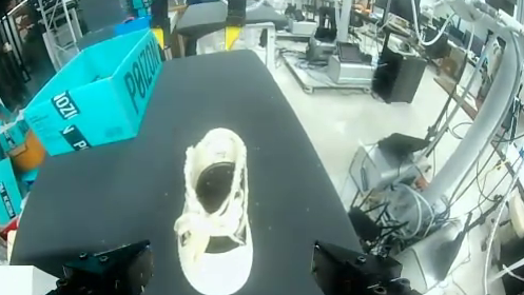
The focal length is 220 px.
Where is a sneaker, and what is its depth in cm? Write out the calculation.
Location: (212, 228)
Endpoints: (182, 215), (246, 211)
Span in the image = sqrt((246 - 182)**2 + (215 - 211)**2) = 64 px
True span ~ 7.4 cm
Depth = focal length * true span / span in the image = 220 * 7.4 / 64 = 25.4 cm
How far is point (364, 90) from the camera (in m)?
1.861
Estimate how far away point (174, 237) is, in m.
0.313
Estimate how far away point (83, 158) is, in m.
0.436
